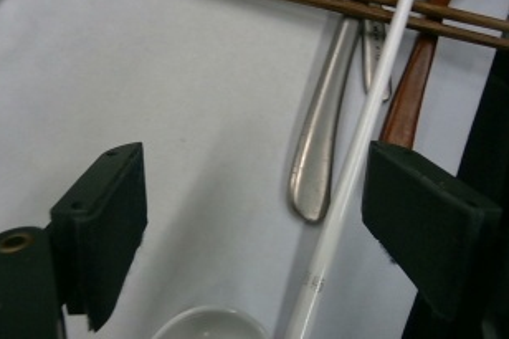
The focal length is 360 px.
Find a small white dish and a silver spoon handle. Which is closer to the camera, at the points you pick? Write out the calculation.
Small white dish: pixel (210, 323), depth ≈ 12.3 cm
Silver spoon handle: pixel (323, 133), depth ≈ 15.8 cm
Compare the depths: 12.3 < 15.8
Closer: small white dish
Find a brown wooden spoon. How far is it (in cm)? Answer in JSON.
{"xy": [418, 66], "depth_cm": 16.9}
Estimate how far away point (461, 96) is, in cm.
17.6
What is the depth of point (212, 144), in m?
0.156
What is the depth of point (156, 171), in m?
0.150
